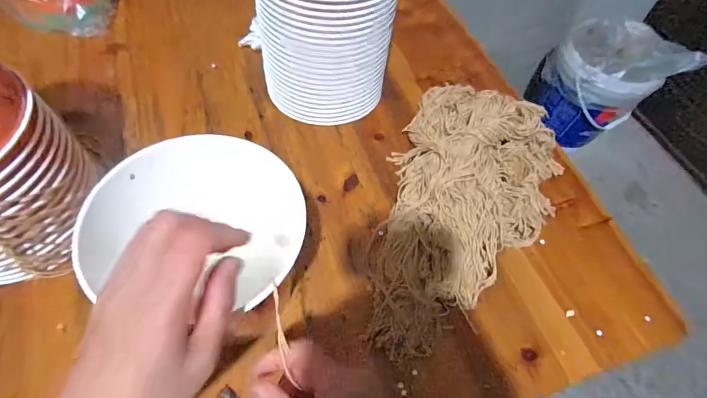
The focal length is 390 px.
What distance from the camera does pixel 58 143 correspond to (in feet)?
1.20

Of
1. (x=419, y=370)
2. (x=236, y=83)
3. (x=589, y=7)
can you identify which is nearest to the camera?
(x=419, y=370)

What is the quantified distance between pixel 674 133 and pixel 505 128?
1145 mm

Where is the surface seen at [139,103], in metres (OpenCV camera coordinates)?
(-0.290, -0.129, 0.535)

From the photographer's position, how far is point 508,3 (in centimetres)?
131.6

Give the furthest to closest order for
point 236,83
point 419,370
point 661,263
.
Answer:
point 661,263, point 236,83, point 419,370

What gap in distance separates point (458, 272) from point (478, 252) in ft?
0.12

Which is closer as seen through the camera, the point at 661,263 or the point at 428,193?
the point at 428,193

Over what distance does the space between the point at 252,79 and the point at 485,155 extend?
0.35m

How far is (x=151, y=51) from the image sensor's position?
60.1 centimetres

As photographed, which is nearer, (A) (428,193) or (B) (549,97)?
(A) (428,193)

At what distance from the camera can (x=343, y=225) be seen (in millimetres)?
460

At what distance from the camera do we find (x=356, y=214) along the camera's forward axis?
18.39 inches

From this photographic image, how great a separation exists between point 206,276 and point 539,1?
1390mm

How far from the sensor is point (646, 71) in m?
1.12

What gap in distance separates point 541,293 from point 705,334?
117.5cm

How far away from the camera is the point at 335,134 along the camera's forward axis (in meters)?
0.53

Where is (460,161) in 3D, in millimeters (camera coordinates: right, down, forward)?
(123, -43, 457)

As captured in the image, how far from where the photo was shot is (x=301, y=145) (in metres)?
0.52

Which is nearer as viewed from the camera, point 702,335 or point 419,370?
point 419,370

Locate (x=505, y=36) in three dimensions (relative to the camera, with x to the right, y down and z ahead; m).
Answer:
(0.529, -0.568, 1.378)

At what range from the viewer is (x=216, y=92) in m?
0.56

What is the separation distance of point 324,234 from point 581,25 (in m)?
1.15
